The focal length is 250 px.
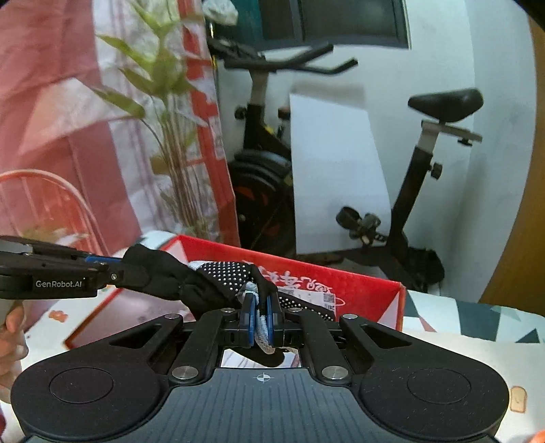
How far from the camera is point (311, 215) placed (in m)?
0.803

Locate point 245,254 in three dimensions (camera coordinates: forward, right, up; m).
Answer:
(0.315, -0.018, -0.019)

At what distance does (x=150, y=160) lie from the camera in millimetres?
607

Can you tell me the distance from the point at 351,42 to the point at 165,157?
3.124 ft

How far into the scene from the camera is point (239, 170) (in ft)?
3.184

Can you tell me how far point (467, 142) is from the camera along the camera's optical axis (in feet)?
1.743

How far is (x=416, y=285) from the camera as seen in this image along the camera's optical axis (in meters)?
0.934

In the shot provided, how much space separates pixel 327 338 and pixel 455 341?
36.7 cm

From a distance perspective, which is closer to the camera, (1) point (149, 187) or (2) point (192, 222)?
(1) point (149, 187)

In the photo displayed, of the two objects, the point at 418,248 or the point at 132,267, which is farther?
the point at 418,248

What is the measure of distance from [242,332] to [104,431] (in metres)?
0.062

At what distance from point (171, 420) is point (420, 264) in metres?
1.172

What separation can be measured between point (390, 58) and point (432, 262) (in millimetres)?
884

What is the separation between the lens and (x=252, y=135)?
88.2 cm

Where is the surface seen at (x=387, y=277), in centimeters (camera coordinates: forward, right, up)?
(93.5, 51.8, -15.7)

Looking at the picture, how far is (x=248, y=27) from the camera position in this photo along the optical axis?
102.3 cm

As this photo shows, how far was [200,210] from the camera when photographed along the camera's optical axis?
80.7 centimetres

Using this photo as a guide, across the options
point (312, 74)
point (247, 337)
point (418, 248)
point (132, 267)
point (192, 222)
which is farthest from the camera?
point (418, 248)

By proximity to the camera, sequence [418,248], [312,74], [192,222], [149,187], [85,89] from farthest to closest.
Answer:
[418,248]
[312,74]
[192,222]
[149,187]
[85,89]

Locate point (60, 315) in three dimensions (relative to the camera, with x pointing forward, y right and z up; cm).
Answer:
(40.2, -42.5, -16.2)

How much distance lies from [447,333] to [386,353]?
14.40 inches

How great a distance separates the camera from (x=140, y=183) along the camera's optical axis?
0.601 meters

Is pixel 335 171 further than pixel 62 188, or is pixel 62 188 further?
pixel 335 171
